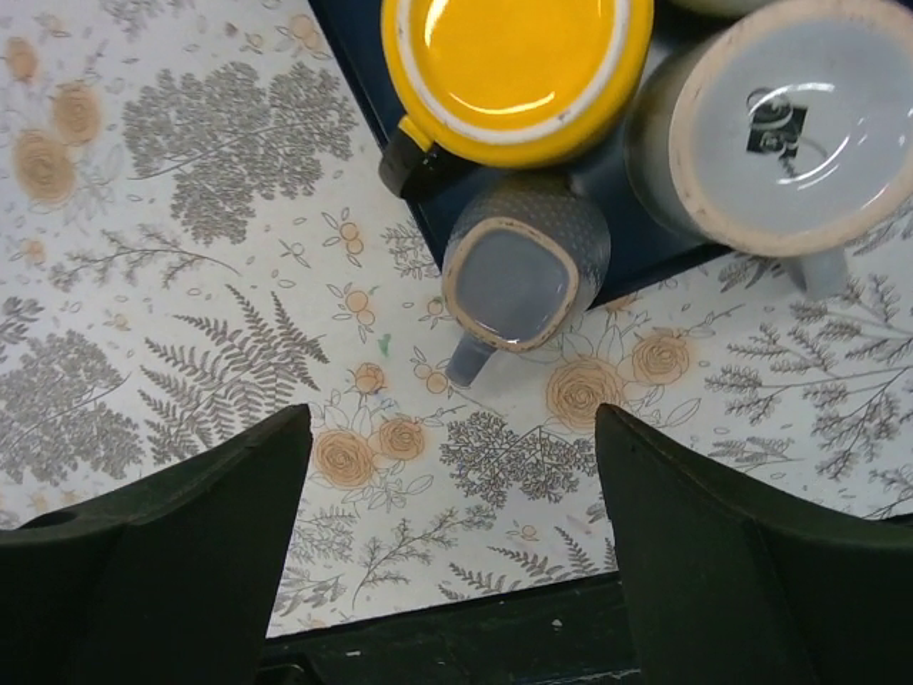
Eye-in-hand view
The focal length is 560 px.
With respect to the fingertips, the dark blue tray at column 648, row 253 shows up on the right side of the frame.
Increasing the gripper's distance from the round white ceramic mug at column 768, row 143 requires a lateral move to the left.
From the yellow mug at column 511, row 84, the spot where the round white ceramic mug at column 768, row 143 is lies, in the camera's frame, 2.8 in to the right, 0.9 in down and 0.5 in back.
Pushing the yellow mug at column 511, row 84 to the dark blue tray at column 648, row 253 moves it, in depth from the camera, farther
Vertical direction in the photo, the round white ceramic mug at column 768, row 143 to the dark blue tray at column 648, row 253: down.
